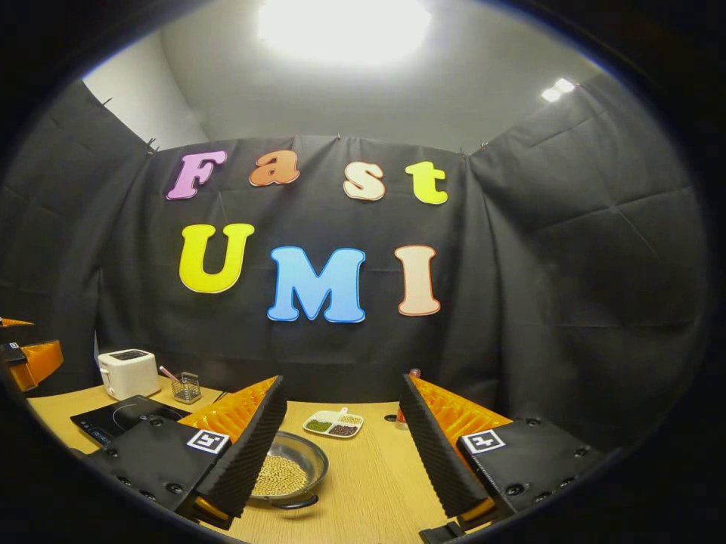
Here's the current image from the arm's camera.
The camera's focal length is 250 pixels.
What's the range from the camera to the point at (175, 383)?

Around 54.2 centimeters

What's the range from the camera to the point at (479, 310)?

Around 89.0 centimeters

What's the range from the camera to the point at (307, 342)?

Around 83.1 centimeters

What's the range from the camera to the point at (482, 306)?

Around 88.9 centimeters

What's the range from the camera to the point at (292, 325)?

Around 83.8 centimeters

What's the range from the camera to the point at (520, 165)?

Around 77.5 centimeters

